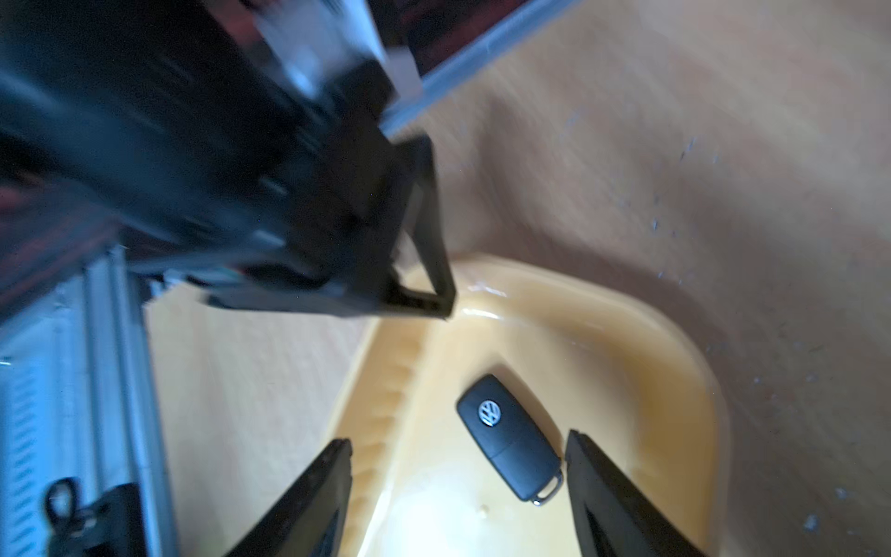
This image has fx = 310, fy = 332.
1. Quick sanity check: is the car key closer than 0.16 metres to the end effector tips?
Yes.
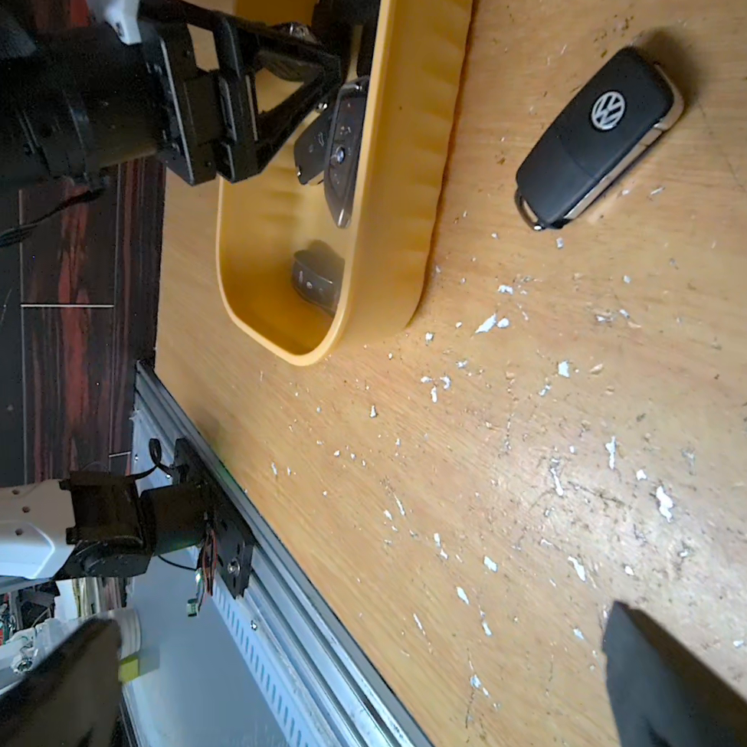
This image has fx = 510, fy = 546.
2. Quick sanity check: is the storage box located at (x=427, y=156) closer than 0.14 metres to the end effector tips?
No.
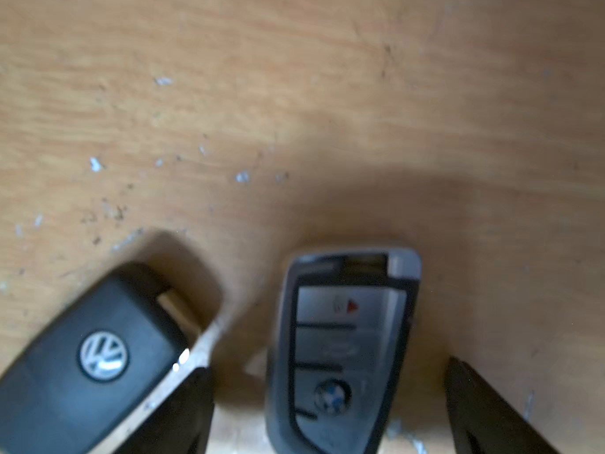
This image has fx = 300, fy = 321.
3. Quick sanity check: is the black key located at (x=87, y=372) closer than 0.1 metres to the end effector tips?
Yes.
